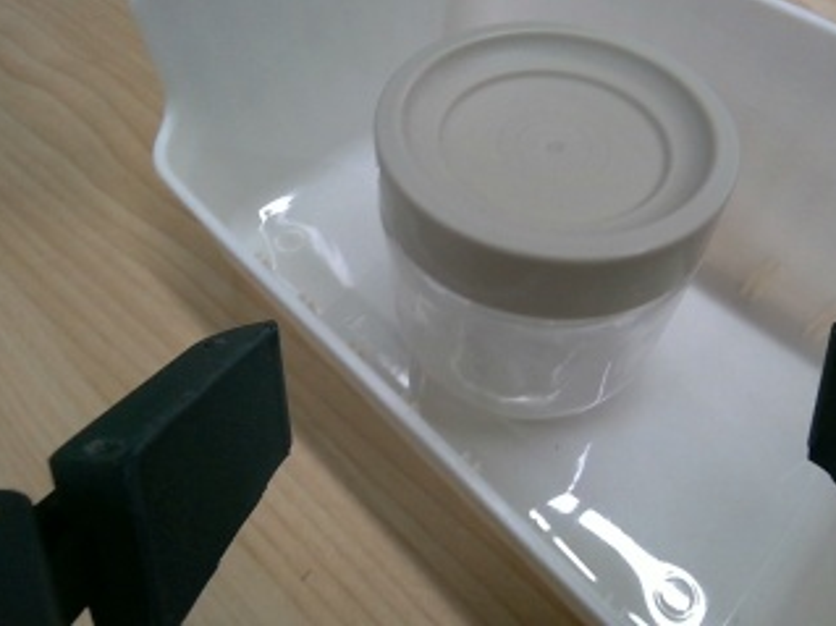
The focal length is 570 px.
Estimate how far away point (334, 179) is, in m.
0.23
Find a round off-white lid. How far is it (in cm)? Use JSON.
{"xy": [556, 137], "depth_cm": 13.1}
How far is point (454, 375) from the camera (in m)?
0.17
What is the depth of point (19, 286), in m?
0.20
